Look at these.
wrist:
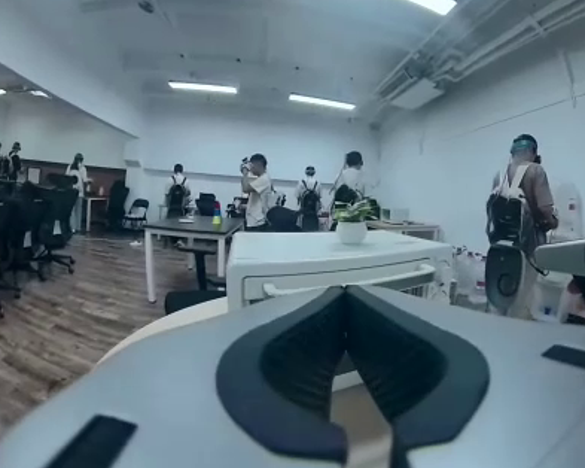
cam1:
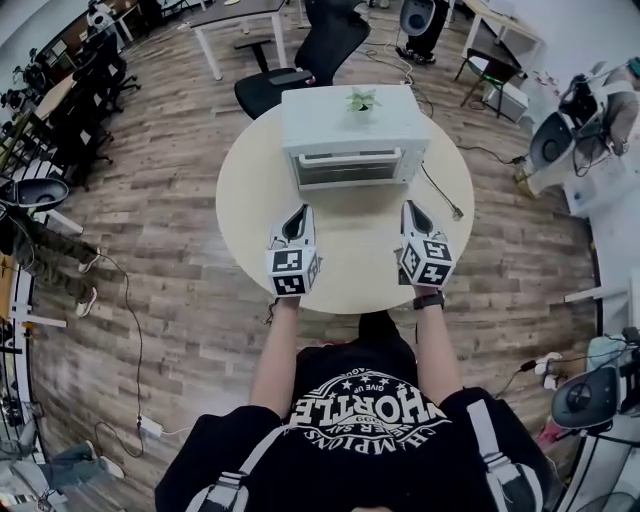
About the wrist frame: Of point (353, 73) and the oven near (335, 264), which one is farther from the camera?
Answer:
point (353, 73)
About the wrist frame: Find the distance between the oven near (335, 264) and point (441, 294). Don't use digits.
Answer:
twenty-five centimetres
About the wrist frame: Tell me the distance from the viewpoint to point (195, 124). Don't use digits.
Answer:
four hundred twenty centimetres
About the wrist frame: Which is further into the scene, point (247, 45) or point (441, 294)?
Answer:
point (247, 45)
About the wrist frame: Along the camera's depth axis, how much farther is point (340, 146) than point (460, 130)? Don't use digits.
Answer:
two hundred twenty-three centimetres
